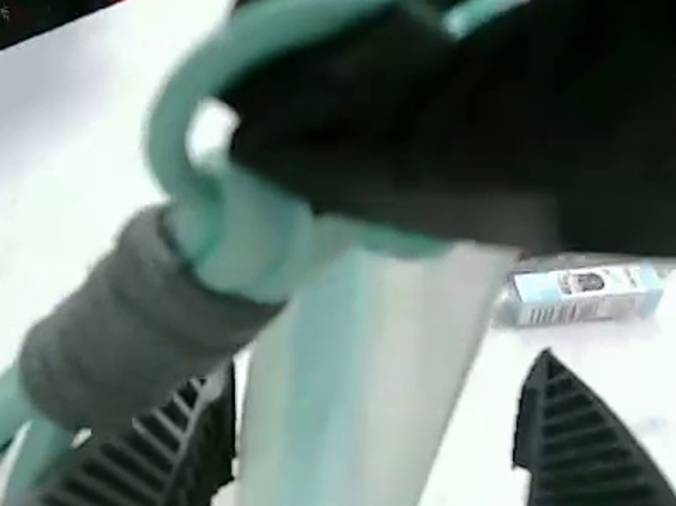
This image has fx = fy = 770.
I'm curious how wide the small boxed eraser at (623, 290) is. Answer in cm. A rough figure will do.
2
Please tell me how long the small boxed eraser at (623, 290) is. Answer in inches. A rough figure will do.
2
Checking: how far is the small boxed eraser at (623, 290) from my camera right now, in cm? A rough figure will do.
31
